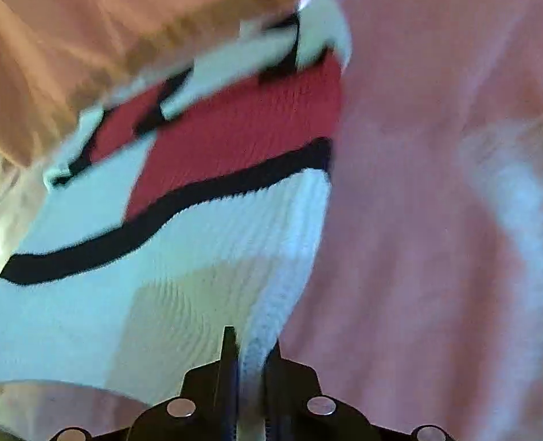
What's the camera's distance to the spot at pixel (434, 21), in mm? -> 318 millimetres
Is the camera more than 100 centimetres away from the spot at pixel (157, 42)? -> no
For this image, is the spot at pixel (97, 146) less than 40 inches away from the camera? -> yes
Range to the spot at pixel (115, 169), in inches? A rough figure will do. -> 15 inches
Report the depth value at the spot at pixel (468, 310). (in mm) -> 158 millimetres
